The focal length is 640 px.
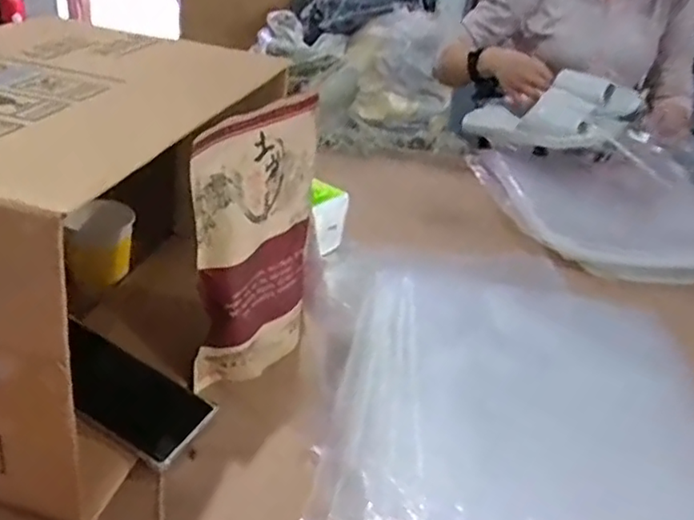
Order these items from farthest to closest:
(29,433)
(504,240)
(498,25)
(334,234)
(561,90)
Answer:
1. (498,25)
2. (561,90)
3. (504,240)
4. (334,234)
5. (29,433)

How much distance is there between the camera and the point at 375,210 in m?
1.187

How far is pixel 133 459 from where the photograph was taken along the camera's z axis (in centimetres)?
48.3

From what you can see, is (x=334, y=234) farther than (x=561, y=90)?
No

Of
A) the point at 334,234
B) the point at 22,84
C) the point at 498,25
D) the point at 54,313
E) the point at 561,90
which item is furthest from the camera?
the point at 498,25

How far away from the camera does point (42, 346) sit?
1.159 feet

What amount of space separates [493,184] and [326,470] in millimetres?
757

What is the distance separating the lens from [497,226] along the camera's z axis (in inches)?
43.60

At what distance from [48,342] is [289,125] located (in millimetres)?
268

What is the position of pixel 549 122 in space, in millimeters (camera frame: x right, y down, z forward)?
(376, -256, 1205)

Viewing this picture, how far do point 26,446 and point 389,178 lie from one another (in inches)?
34.28

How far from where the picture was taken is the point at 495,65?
1.357 m

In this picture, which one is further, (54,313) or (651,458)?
(651,458)

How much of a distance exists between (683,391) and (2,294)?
0.666m

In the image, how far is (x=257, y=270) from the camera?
565 millimetres

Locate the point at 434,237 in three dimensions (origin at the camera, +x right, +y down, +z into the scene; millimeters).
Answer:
(161, -42, 1187)

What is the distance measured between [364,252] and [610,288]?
328mm

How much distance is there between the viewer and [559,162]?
4.398 feet

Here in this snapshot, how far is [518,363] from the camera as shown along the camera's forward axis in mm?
710

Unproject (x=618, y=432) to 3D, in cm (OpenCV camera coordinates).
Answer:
(29.2, 18.6, 70.2)

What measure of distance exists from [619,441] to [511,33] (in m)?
1.167

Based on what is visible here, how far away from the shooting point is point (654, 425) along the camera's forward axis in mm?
695

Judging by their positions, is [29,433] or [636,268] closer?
[29,433]
